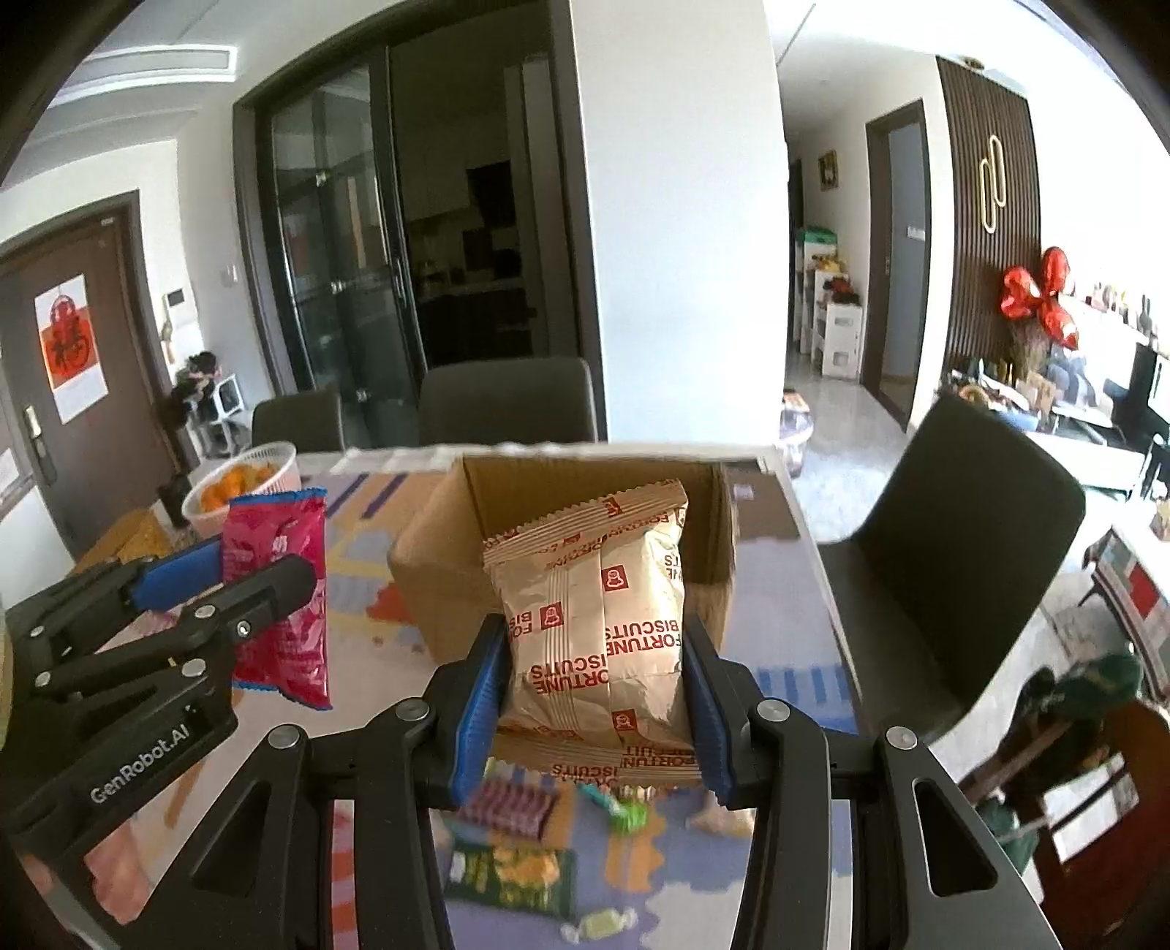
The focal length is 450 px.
- Of the cardboard box at pixel (485, 496) and the tan biscuit bag at pixel (586, 582), which one is farther from the camera?
A) the tan biscuit bag
B) the cardboard box
- B) the cardboard box
- Tell me the width of the tan biscuit bag at pixel (586, 582) in the real world.
A) 0.009 m
B) 0.019 m
C) 0.004 m
D) 0.040 m
- D) 0.040 m
